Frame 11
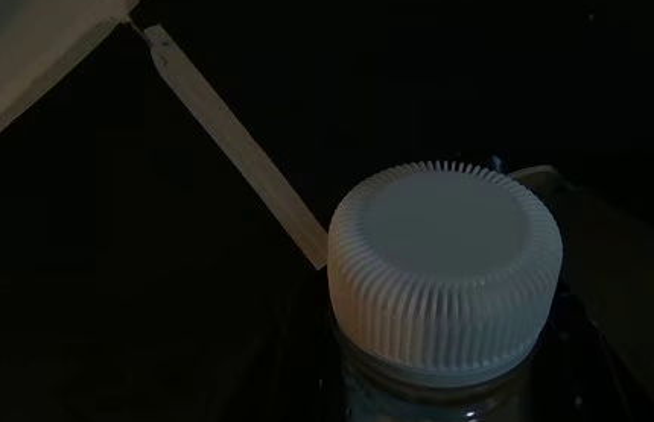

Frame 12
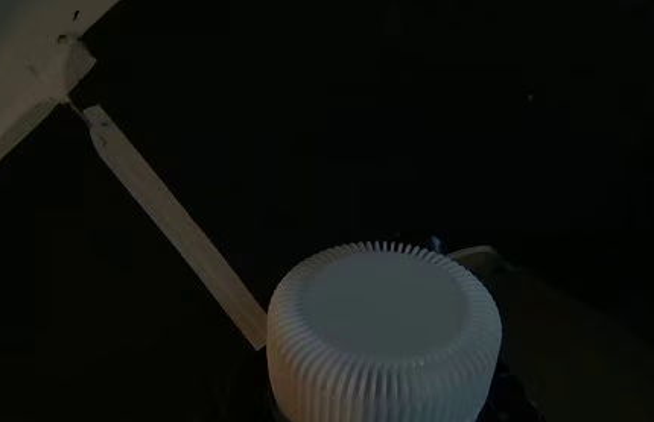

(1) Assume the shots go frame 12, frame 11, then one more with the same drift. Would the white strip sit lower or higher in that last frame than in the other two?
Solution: higher
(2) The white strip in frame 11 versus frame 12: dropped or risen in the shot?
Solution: risen
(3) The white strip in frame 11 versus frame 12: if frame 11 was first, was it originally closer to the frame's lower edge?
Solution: no
